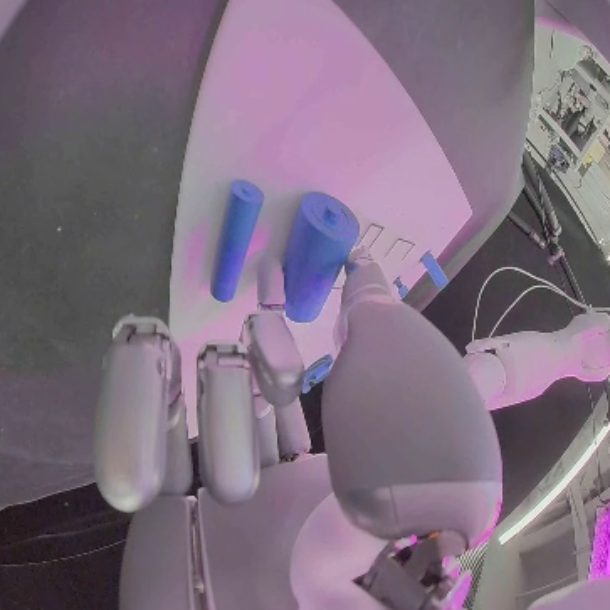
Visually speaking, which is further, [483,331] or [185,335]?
[483,331]

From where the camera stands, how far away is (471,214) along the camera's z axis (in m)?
0.294

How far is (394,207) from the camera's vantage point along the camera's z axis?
0.549ft

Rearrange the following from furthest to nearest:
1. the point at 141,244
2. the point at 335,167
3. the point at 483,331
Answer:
1. the point at 483,331
2. the point at 335,167
3. the point at 141,244

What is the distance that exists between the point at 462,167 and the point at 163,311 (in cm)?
27.6

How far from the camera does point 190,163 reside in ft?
0.245

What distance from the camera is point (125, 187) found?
0.066 meters

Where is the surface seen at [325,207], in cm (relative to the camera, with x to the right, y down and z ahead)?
(1.0, -4.0, 11.2)

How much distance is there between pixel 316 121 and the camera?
0.291ft

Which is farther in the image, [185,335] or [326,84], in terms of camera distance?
[185,335]

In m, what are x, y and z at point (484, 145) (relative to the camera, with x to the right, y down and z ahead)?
(0.191, -0.143, 0.176)

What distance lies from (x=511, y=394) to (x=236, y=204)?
456 millimetres

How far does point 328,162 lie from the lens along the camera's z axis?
0.355ft

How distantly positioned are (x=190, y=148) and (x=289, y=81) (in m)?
0.042

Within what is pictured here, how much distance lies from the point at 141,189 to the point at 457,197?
0.293 m

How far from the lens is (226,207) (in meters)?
0.090

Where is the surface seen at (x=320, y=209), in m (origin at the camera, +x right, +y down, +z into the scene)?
(0.007, -0.039, 0.110)

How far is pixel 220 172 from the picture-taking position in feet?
0.274

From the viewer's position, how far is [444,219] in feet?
0.793

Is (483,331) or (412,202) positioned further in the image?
(483,331)

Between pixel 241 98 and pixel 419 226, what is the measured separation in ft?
0.672

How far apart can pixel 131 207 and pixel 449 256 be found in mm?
497

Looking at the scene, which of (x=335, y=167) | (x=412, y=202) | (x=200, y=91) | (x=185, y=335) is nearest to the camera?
(x=200, y=91)
